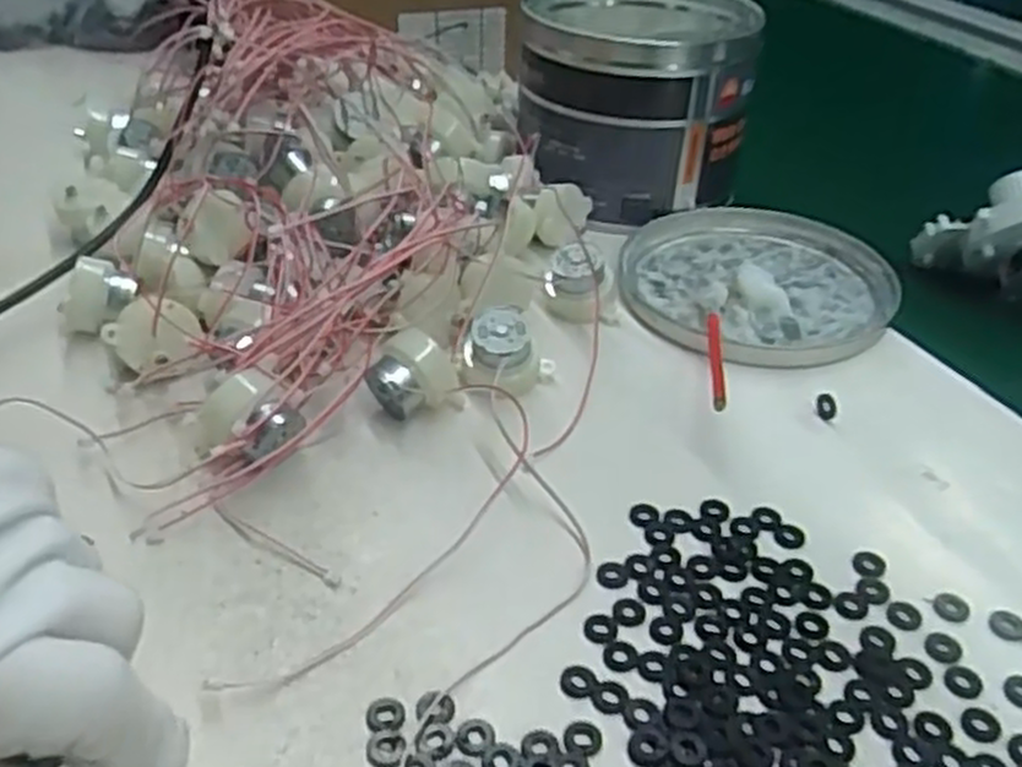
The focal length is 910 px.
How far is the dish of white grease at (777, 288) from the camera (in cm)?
45.0
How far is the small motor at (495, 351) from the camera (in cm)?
36.8
